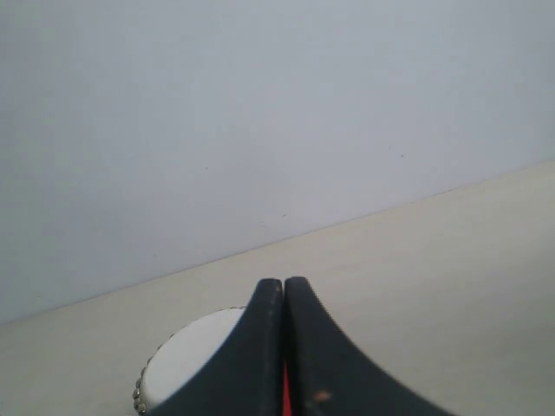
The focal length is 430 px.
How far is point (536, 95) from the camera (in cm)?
61.7
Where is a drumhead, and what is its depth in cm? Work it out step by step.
Pixel: (187, 357)
Edge pixels: (143, 392), (234, 308)
Apparent size = √((234 - 143)² + (392 - 308)²) = 124 px
Actual size ≈ 9.2 cm
Distance from the camera = focal length × actual size / apparent size = 430 × 9.2 / 124 = 31.9 cm
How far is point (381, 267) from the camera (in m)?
0.549
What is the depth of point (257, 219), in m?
0.685
